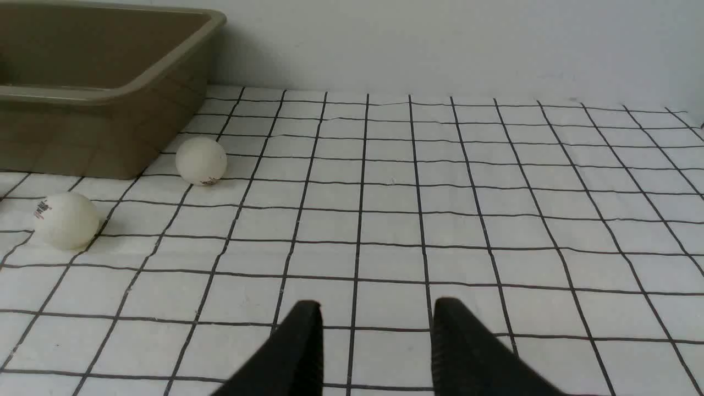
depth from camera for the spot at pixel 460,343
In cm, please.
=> Depth: 9.4 cm.
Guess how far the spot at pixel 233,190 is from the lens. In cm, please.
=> Roughly 41.7 cm from the viewpoint.
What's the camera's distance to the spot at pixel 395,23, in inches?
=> It's 20.9 in away.
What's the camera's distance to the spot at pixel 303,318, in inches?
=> Roughly 4.0 in.
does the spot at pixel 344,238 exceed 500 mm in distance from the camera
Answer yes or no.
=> no
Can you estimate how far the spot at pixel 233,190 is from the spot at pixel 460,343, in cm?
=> About 34.9 cm apart.
